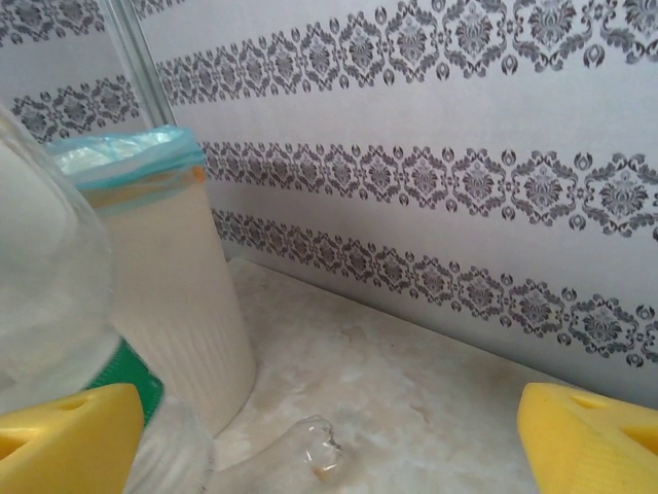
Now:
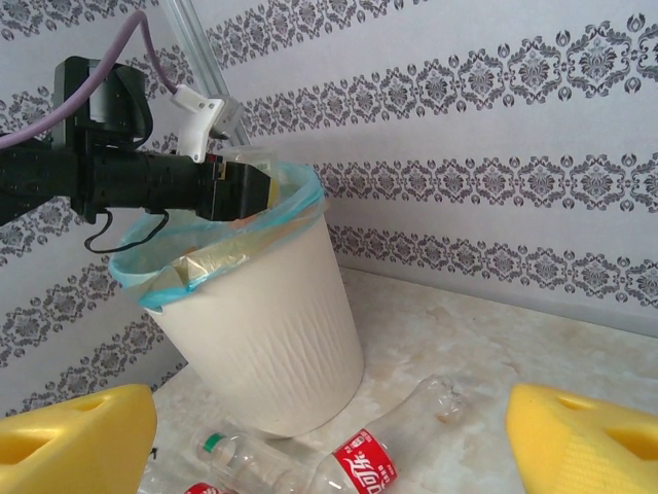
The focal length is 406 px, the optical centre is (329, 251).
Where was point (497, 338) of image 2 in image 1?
[412, 372]
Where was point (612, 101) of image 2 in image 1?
[567, 78]
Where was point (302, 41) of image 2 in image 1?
out of view
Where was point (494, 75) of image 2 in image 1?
[426, 36]
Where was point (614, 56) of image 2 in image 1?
[573, 12]
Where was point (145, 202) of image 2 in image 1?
moved
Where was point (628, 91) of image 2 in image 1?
[588, 64]
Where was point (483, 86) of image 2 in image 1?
[414, 51]
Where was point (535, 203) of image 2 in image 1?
[470, 209]
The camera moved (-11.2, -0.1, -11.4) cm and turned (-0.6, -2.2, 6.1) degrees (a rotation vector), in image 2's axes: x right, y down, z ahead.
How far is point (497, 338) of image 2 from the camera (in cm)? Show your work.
In image 1: (412, 372)
Lens distortion: small
Without the rotation = (412, 372) rotated by (0.6, 2.2, -6.1) degrees = (440, 358)
Shift in x = 440 - 497 = -57 px
Pixels from centre = 440 - 329 = 111 px
Depth = (focal length * move right - pixels from centre * move ahead) / shift = (406 * (-11.2) - 111 * (-11.4)) / (-57) = (-4547.2 - (-1265.4)) / (-57) = -3281.8 / (-57) = 57.6 cm
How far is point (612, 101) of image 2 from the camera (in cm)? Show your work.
In image 1: (567, 78)
Lens distortion: small
Without the rotation = (567, 78) rotated by (0.6, 2.2, -6.1) degrees = (569, 43)
Shift in y = 43 - 101 = -58 px
Pixels from centre = 43 - 251 = -208 px
Depth = (focal length * move down - pixels from centre * move ahead) / shift = (406 * (-0.1) - (-208) * (-11.4)) / (-58) = (-40.6 - 2371.2) / (-58) = -2411.8 / (-58) = 41.6 cm
